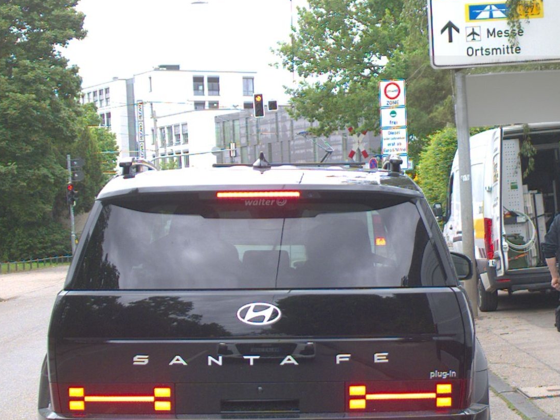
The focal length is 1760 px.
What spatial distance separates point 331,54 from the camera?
63.2 metres

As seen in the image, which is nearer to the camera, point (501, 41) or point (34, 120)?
point (501, 41)

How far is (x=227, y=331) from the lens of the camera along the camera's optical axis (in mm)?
6647

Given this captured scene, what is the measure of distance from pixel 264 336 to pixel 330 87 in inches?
2445

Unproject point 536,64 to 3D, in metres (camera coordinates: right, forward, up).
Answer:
(3.47, 23.89, 1.96)

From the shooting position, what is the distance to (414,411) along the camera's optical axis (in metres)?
6.71

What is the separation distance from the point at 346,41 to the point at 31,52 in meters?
13.4

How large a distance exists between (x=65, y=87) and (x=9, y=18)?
2930 mm

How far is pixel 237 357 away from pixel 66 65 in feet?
180

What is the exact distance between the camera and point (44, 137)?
61751mm

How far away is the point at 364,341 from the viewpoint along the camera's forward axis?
6.65 meters

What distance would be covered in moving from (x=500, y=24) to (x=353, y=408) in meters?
17.8

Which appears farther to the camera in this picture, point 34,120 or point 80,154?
point 80,154

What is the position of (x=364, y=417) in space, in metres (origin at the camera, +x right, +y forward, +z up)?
(0.32, 6.69, -0.78)

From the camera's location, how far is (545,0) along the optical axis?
2386 cm

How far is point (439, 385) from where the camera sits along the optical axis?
6.70 meters

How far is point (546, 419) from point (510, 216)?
11.0m

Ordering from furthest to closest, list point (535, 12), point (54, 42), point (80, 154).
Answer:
point (80, 154), point (54, 42), point (535, 12)

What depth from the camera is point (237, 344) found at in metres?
6.45

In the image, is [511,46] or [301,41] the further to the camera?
[301,41]

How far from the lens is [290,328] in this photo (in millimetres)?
6534

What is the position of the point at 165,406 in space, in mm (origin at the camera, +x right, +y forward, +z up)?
(-434, 6667, -738)

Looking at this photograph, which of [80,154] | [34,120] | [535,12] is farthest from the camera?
[80,154]
